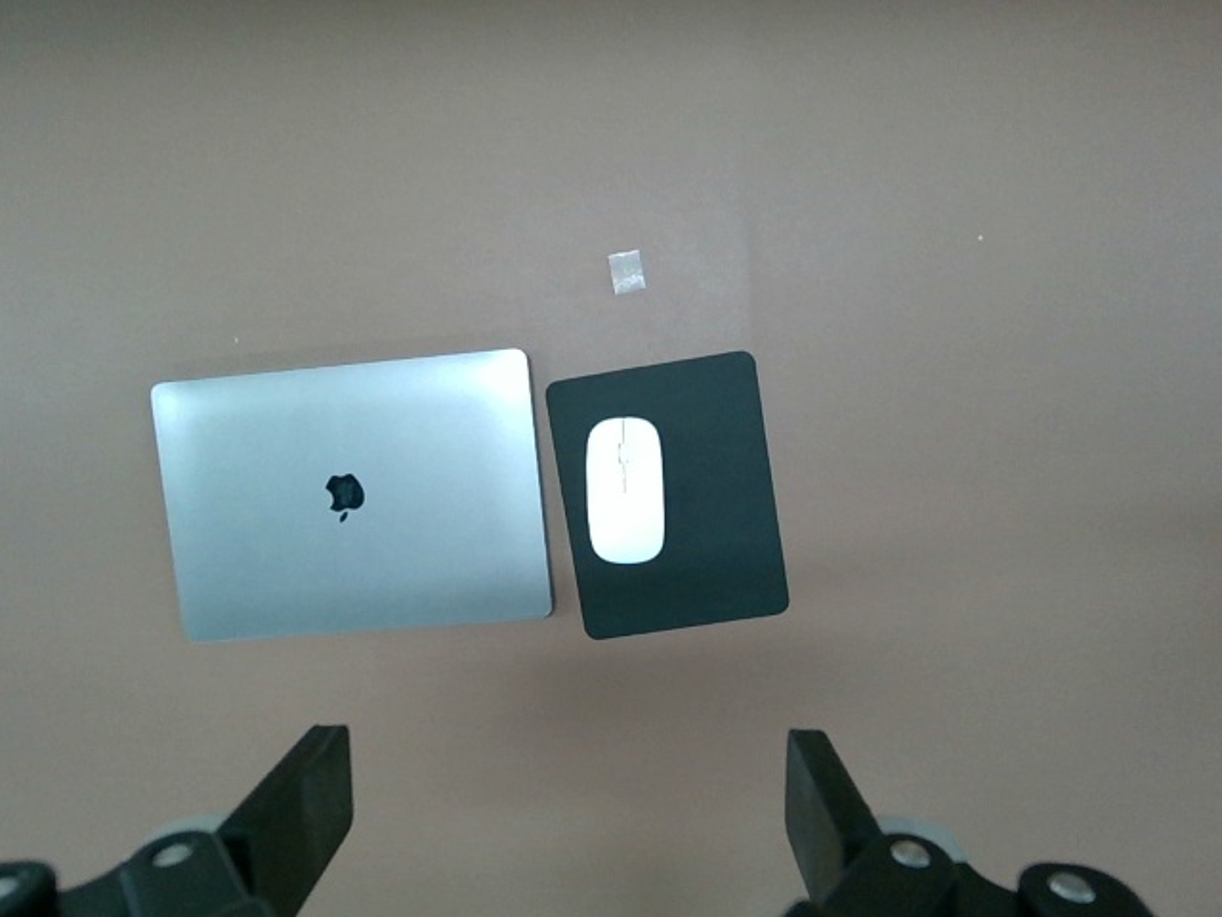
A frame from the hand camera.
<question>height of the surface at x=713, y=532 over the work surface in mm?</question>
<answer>Its height is 0 millimeters.</answer>
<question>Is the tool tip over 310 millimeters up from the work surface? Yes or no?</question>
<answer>Yes.</answer>
